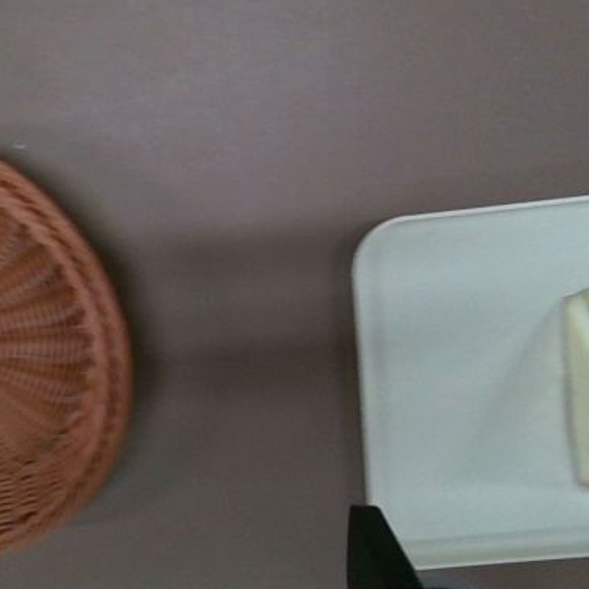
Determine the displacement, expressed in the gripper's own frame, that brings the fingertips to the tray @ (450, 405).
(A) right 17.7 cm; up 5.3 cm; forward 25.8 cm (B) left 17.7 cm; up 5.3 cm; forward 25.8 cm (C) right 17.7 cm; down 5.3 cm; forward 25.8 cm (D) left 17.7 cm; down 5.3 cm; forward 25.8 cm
(C)
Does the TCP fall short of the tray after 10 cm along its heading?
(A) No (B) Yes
(B)
